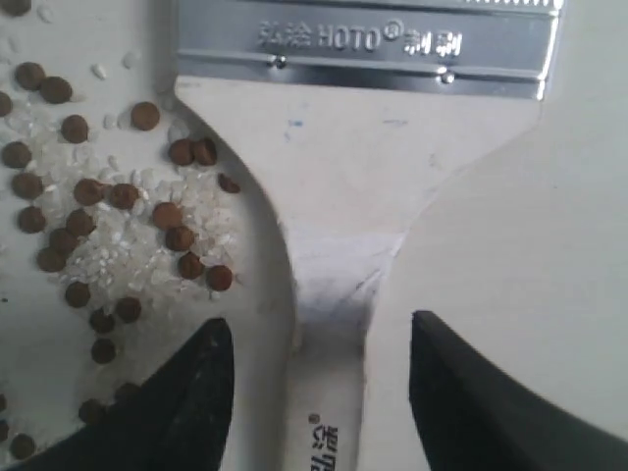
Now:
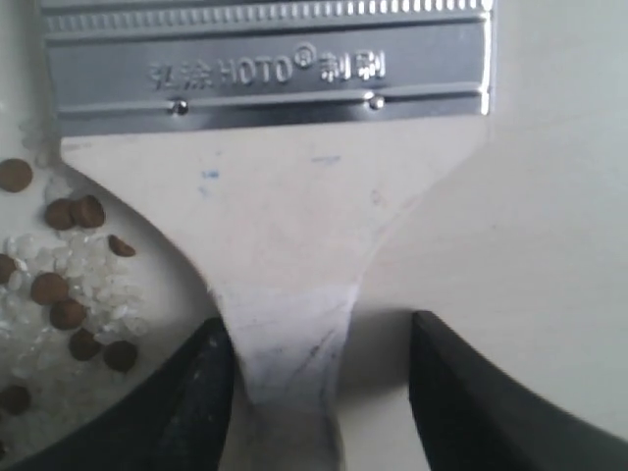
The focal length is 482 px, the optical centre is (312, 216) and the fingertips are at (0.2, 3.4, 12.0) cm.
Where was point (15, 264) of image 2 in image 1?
[138, 193]
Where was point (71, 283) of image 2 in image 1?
[184, 212]
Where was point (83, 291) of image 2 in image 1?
[195, 220]
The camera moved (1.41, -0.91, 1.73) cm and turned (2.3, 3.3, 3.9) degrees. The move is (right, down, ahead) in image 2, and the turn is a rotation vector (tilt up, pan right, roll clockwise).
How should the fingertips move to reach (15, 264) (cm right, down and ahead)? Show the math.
Same point in image 1: (138, 193)
Lens distortion: small
With the camera's turn undone = (138, 193) rotated by (-2.3, -3.3, -3.9) degrees = (106, 225)
Shift in x = 106 - 15 = 91 px
Pixels from centre = 106 - 312 = -206 px
Depth = (focal length × move right - pixels from centre × move ahead) / shift = (482 × 1.41 - (-206) × 1.73) / 91 = (679.62 - (-356.38)) / 91 = 1036 / 91 = 11.4 cm
Right of the camera = (x - centre x) × depth / focal length = (15 - 312) × 11.4 / 482 = -7.0 cm
Down from the camera = (y - centre y) × depth / focal length = (264 - 216) × 11.4 / 482 = 1.1 cm
From the fingertips = (right, down, depth) - fingertips = (-7.0, 1.1, 11.4) - (0.2, 3.4, 12.0) = (-7.2, -2.3, -0.6) cm
Would closing now pinch that exact spot? no
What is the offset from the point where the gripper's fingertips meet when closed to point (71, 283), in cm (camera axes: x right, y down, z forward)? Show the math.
Same point in image 1: (184, 212)
Lens distortion: small
With the camera's turn undone = (184, 212) rotated by (-2.3, -3.3, -3.9) degrees = (154, 241)
Shift in x = 154 - 71 = 83 px
Pixels from centre = 154 - 312 = -158 px
Depth = (focal length × move right - pixels from centre × move ahead) / shift = (482 × 1.41 - (-158) × 1.73) / 83 = (679.62 - (-273.34)) / 83 = 952.96 / 83 = 11.5 cm
Right of the camera = (x - centre x) × depth / focal length = (71 - 312) × 11.5 / 482 = -5.8 cm
Down from the camera = (y - centre y) × depth / focal length = (283 - 216) × 11.5 / 482 = 1.6 cm
From the fingertips = (right, down, depth) - fingertips = (-5.8, 1.6, 11.5) - (0.2, 3.4, 12.0) = (-6.0, -1.8, -0.5) cm
Would closing now pinch that exact spot? no
